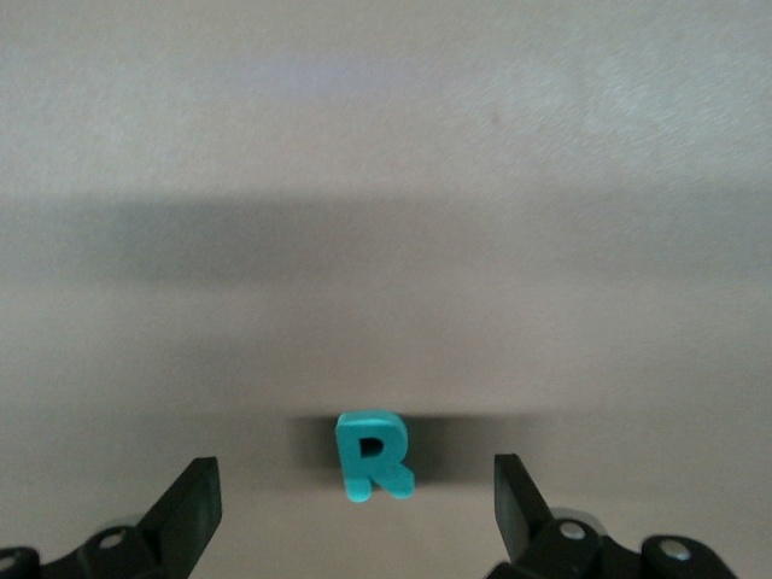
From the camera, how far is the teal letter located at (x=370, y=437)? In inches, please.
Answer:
I'd say 6.8 in.
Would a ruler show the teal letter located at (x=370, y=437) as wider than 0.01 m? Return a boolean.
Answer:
True
